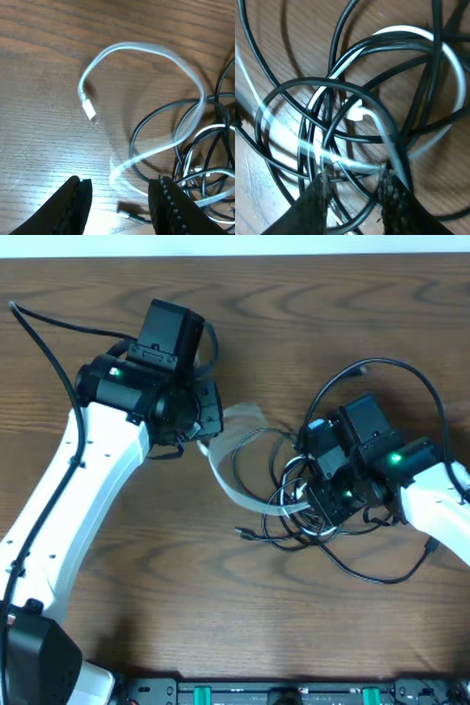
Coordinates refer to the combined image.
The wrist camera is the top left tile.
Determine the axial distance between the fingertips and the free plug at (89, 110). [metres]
0.160 metres
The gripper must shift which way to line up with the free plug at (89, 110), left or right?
left
